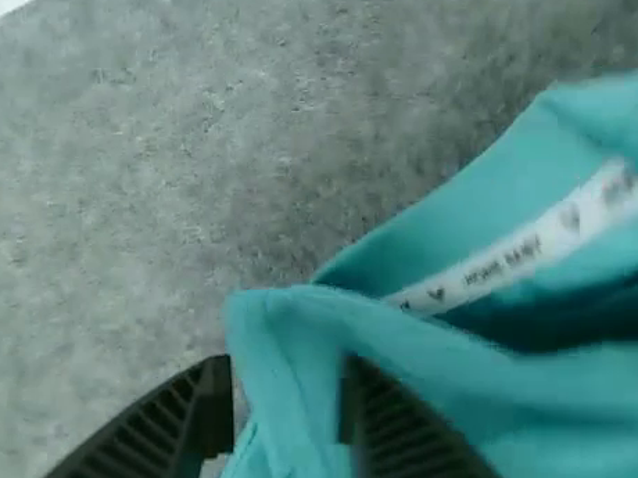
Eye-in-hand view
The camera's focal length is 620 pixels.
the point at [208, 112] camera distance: 24cm
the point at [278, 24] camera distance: 25cm
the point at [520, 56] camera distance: 24cm
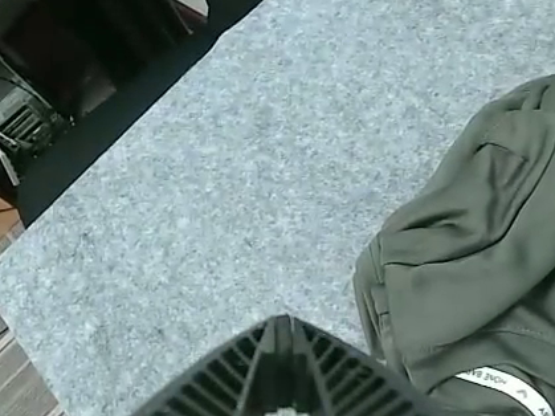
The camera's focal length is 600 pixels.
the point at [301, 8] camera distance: 49cm
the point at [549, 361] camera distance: 28cm
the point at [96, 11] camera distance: 113cm
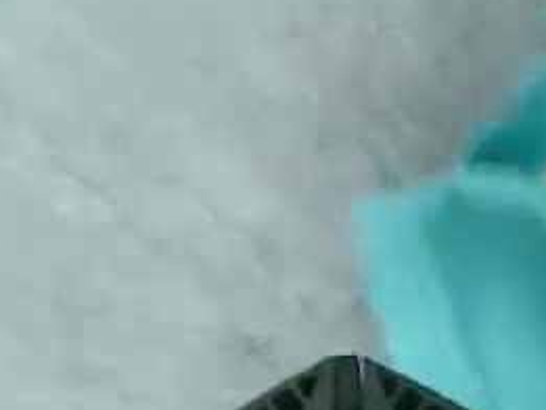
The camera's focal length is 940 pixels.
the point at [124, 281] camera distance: 24cm
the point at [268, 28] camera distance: 24cm
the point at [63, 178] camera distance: 25cm
